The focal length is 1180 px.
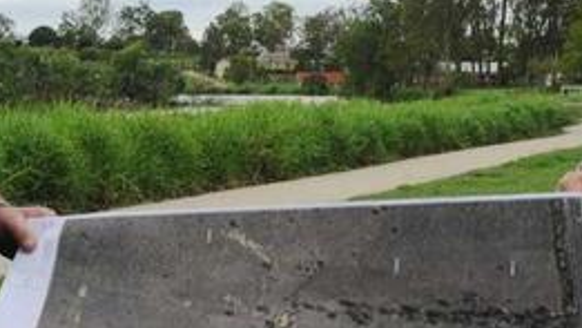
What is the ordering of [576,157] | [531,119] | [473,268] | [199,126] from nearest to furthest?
[473,268] → [199,126] → [576,157] → [531,119]

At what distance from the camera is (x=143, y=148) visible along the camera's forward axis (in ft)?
42.2

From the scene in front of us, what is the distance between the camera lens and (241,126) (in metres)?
15.1

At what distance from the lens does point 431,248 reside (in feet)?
5.63

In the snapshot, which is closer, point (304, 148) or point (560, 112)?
point (304, 148)

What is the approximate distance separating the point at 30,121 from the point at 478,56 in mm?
48568

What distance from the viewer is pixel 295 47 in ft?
250

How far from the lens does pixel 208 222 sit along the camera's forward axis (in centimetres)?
191

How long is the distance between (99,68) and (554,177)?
34.7 ft

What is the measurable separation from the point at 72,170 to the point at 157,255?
383 inches

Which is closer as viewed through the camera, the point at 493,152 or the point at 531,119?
the point at 493,152

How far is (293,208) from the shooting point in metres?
1.84

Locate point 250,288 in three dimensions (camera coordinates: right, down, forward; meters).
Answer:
(-0.06, 0.19, 1.83)

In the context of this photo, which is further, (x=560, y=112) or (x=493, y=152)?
(x=560, y=112)

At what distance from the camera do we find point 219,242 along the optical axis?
1.88 meters

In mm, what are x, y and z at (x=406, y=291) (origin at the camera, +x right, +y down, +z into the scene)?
(168, 183, 1720)

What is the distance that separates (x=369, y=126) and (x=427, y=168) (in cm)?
165

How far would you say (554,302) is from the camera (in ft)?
5.44

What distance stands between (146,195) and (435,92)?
32.7m

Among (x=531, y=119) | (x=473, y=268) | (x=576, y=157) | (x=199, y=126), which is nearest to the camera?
(x=473, y=268)

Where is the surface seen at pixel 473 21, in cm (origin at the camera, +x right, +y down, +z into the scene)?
(885, -690, 5656)

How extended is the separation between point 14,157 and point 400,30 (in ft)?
132

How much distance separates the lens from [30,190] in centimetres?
1126
